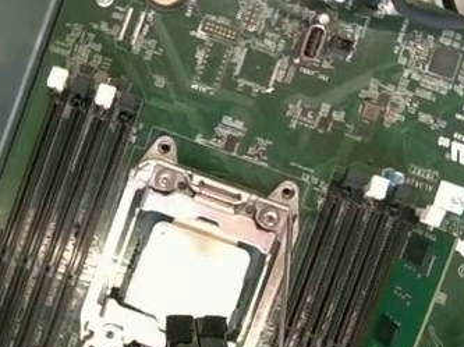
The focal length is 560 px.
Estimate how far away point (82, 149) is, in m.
0.24
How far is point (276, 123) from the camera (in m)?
0.24
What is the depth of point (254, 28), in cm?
23.6
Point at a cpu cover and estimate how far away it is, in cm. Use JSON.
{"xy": [209, 201], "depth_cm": 23.1}
